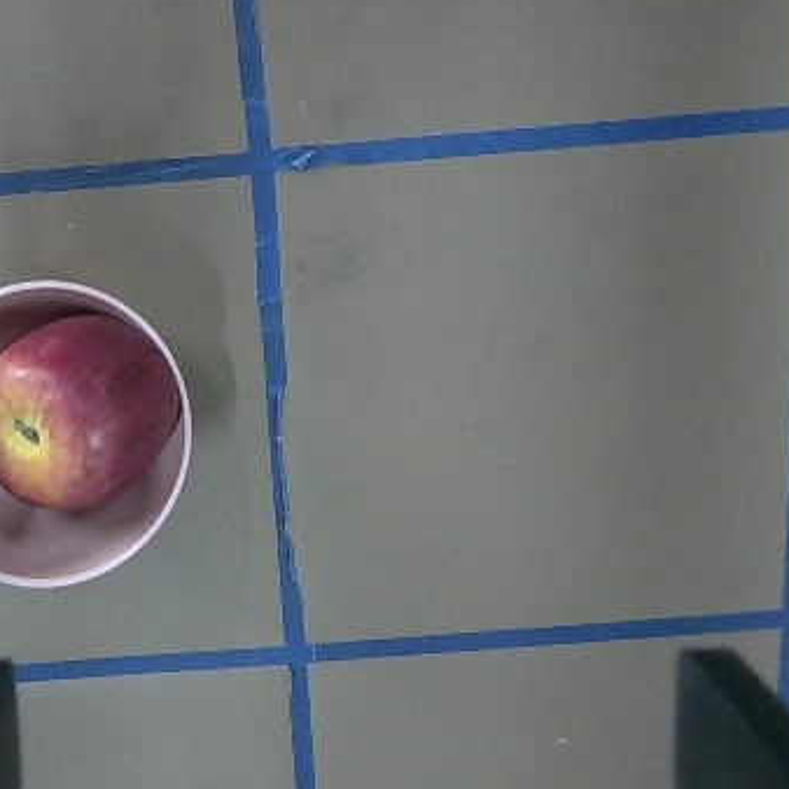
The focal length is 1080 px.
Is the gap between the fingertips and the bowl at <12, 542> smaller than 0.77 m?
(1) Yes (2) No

(1)

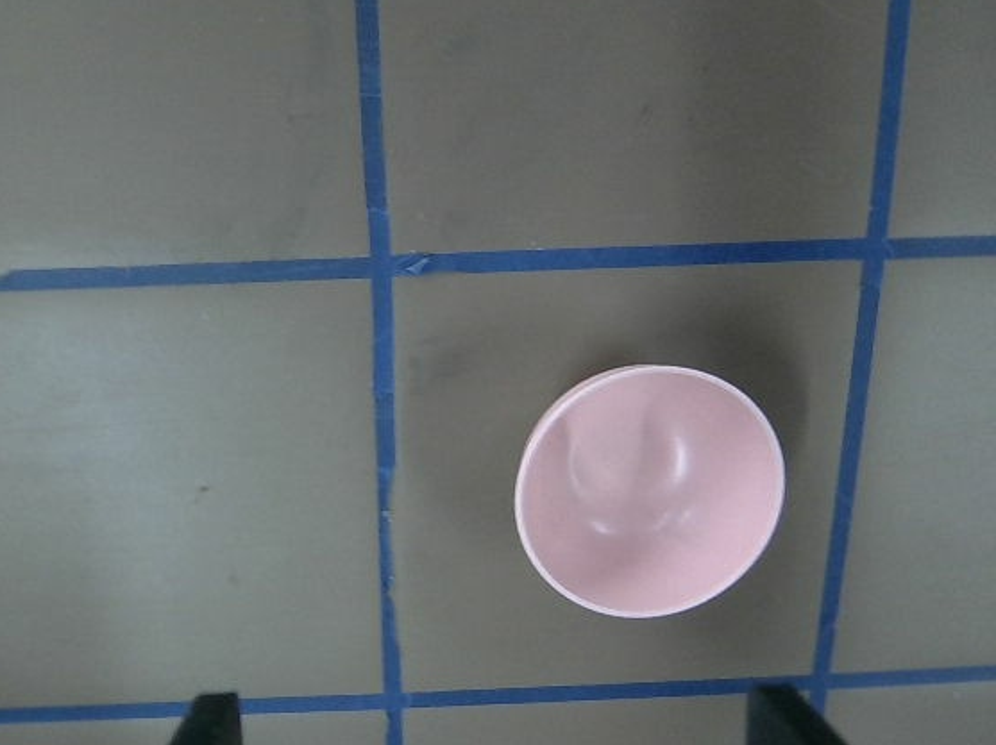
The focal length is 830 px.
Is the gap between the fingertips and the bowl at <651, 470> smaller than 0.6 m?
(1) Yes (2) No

(1)

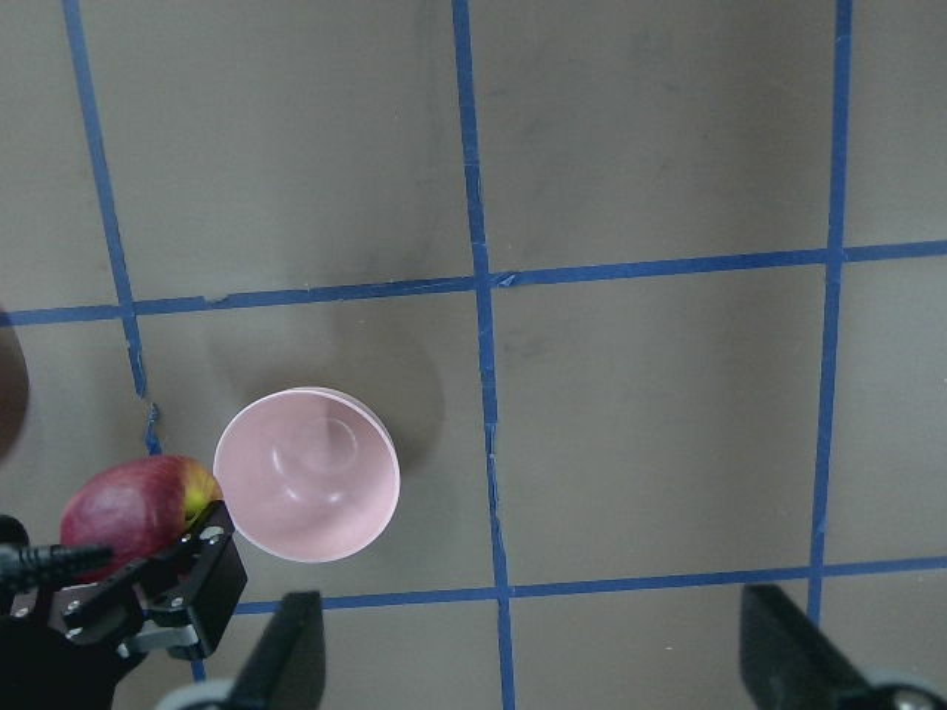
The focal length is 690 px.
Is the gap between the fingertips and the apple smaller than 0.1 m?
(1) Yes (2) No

(2)

